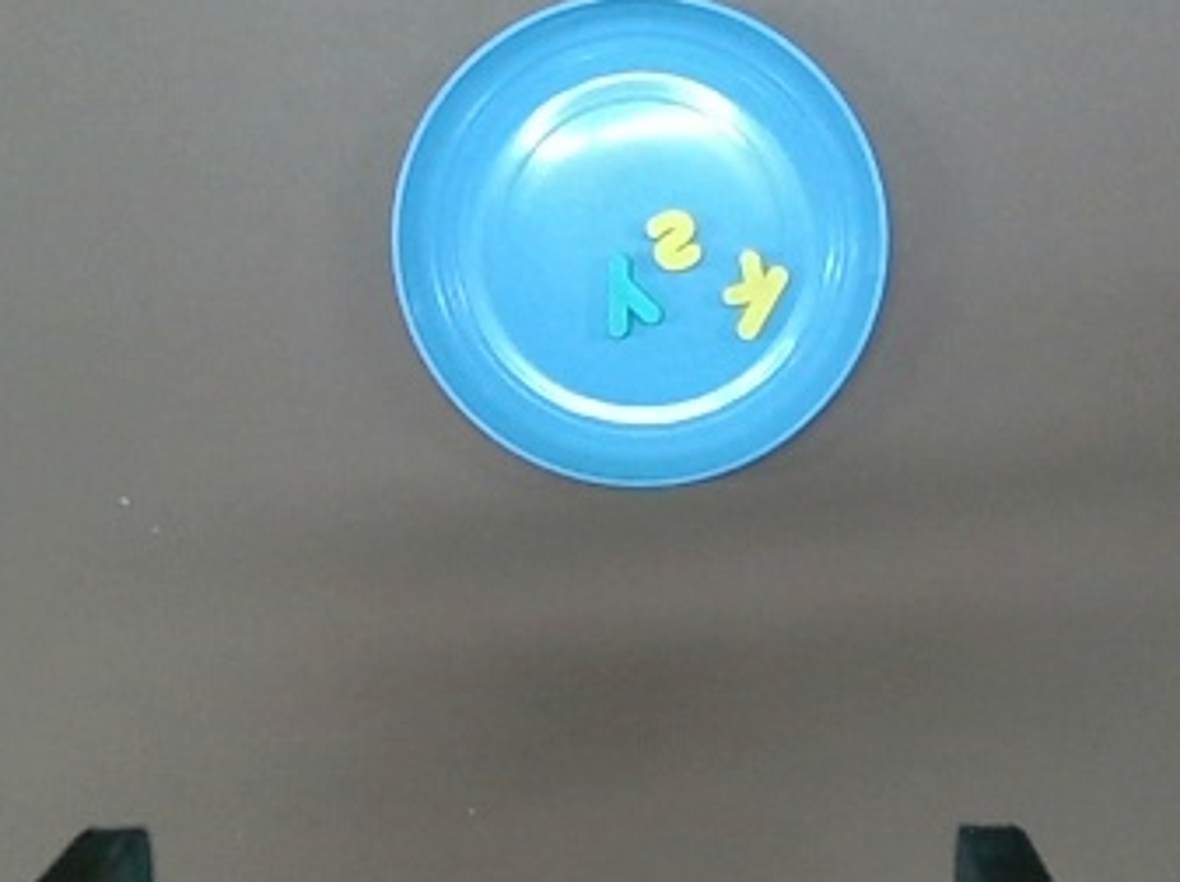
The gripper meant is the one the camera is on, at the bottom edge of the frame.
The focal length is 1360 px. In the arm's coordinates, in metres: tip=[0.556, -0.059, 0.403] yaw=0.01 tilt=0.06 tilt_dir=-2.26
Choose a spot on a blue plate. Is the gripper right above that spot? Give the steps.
Blue plate: at (639, 208)
Going straight down, the gripper lands at: (658, 364)
Gap right in the picture ≈ -0.007 m
Gap up in the picture ≈ 0.064 m
Picture right, in the arm's axes = (cos(yaw), sin(yaw)) = (cos(0.01), sin(0.01)) = (1.000, 0.010)
Picture up, in the arm's axes = (-sin(yaw), cos(yaw)) = (-0.010, 1.000)
Move = gap right × picture right + gap up × picture up = -0.007 × (1.000, 0.010) + 0.064 × (-0.010, 1.000) = (-0.008, 0.064) m
Goal = tip + move = (0.556, -0.059) + (-0.008, 0.064) = (0.548, 0.005) m
Length of the move = √((-0.008)² + 0.064²) = 0.064 m
Lined up (within 0.02 m)? 0.064 ≥ 0.02, so no
